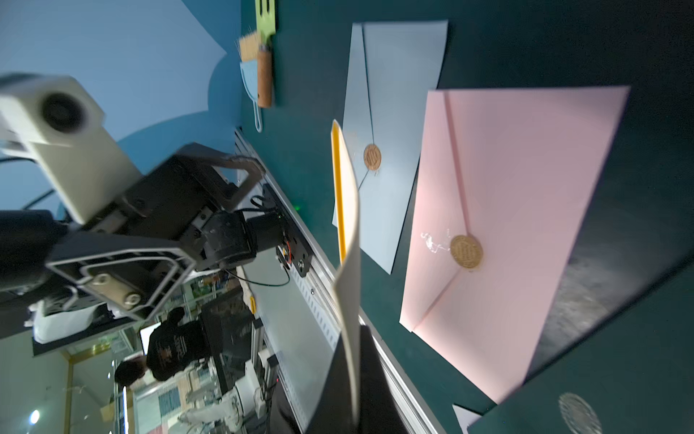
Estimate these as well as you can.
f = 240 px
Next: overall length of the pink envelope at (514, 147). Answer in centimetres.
21.6cm
